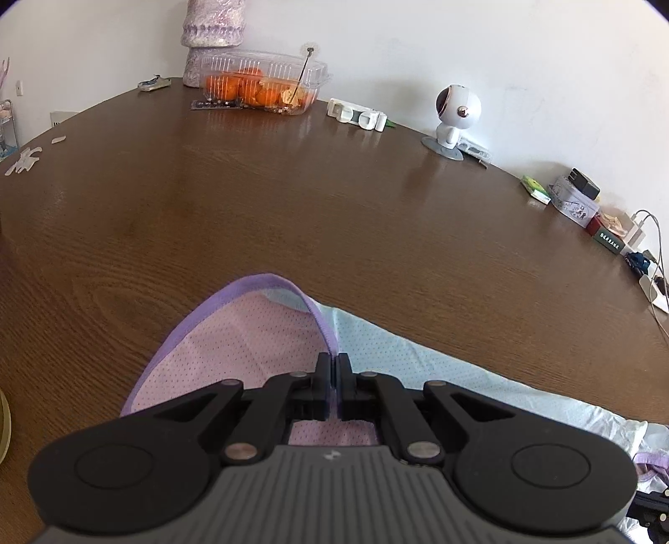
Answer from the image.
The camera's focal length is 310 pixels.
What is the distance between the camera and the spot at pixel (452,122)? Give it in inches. About 18.5in
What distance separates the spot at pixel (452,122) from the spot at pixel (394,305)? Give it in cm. About 41.4cm
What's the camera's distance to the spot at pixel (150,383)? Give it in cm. About 13.9cm
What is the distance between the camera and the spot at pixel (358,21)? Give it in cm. About 45.6cm
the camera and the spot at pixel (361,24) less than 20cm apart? No
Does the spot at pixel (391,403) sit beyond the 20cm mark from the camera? No
